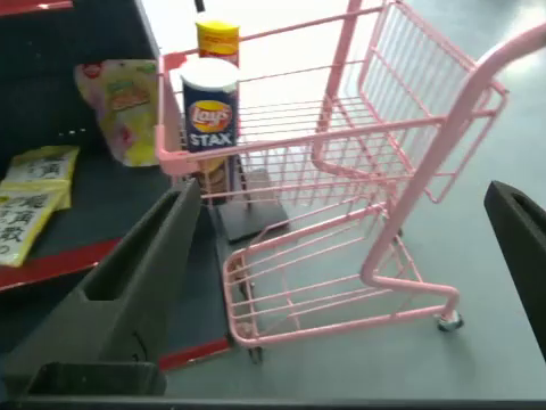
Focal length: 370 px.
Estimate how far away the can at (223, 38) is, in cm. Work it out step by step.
True size: about 5.7 cm
Endpoints: (198, 38), (238, 38)
Size in pixels = 238 - 198 = 40 px
Distance = focal length * true size / size in pixels = 370 * 5.7 / 40 = 52.7 cm
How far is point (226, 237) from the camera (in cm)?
125.7
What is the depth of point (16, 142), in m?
0.785
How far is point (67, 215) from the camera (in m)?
0.698
